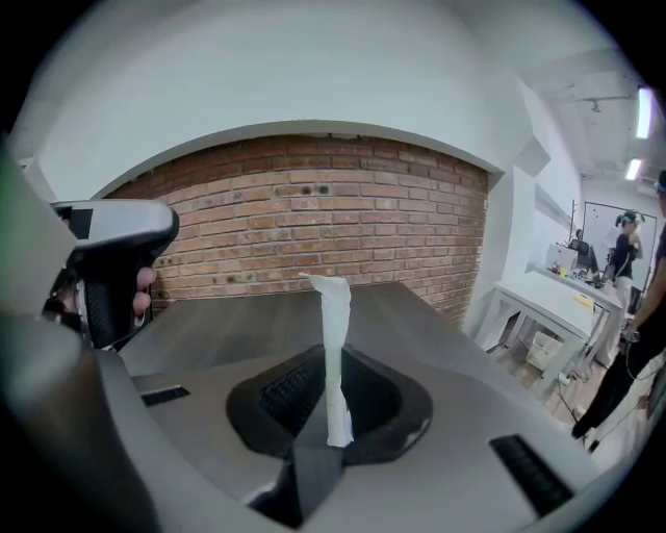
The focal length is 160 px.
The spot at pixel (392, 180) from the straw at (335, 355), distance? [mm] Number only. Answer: 737
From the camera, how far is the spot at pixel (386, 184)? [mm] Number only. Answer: 625
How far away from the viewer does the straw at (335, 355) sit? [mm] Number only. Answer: 103
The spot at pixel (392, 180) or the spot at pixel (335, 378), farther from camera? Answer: spot at pixel (392, 180)
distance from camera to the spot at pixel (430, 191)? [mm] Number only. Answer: 659
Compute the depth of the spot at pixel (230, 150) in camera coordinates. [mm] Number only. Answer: 487
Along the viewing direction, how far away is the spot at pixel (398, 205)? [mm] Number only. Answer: 660
